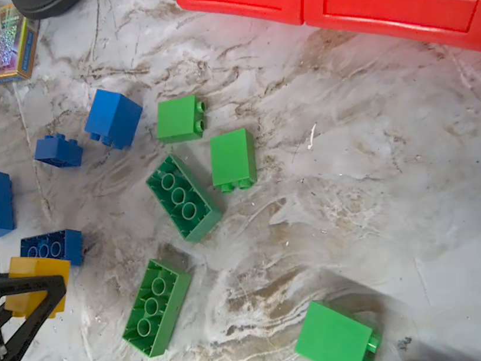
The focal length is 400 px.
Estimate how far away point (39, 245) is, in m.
0.392
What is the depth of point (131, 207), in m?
0.367
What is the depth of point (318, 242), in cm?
28.2
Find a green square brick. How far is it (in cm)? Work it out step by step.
Location: (231, 148)
Opposite edges: (230, 132), (235, 188)
Apparent size = √((235 - 230)² + (188 - 132)²) = 56 px
Physical size ≈ 4.2 cm
Distance from the camera = focal length × physical size / apparent size = 400 × 4.2 / 56 = 30.0 cm
